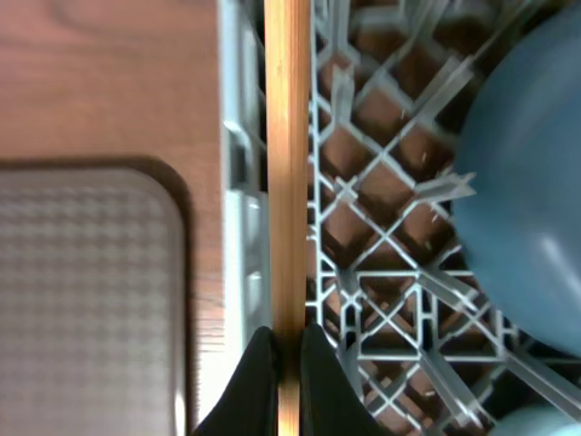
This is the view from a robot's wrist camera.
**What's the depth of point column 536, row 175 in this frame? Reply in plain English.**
174 mm, roughly.

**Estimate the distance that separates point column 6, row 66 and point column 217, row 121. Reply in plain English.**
Close to 184 mm.

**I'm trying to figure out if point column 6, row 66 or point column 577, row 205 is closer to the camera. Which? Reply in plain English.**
Point column 577, row 205, I think.

